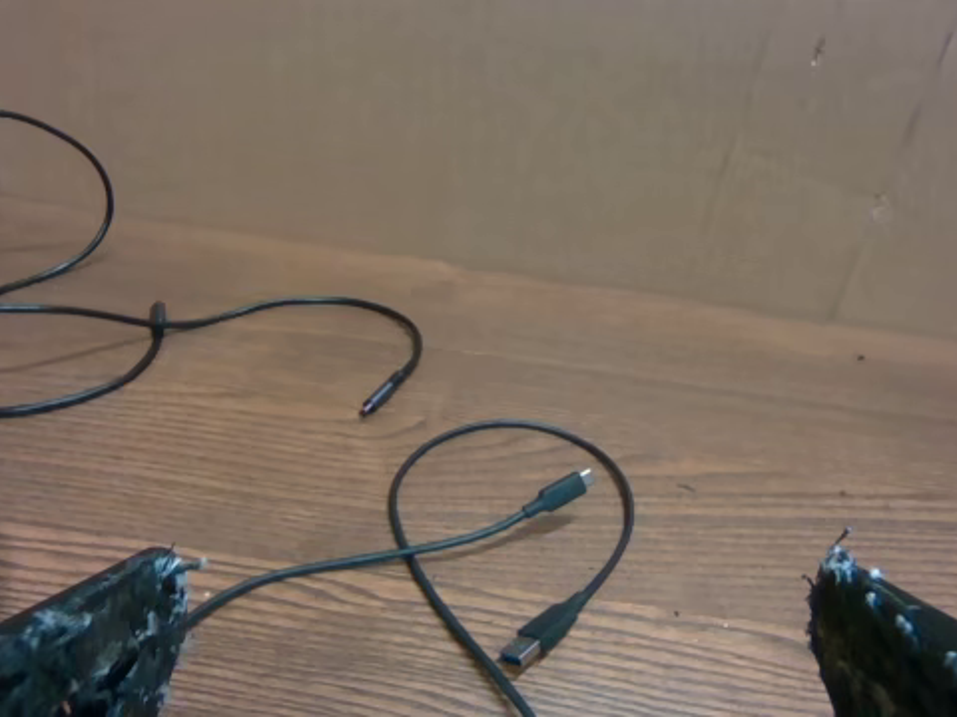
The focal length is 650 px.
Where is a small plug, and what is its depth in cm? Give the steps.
Pixel: (571, 486)
Edges: (527, 513), (592, 474)
Apparent size = √((592 - 527)² + (513 - 474)²) = 76 px
Real size ≈ 4.2 cm
Depth = focal length · real size / apparent size = 650 · 4.2 / 76 = 35.9 cm
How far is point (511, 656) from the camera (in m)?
0.268
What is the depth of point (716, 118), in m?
0.554
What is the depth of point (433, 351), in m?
0.477
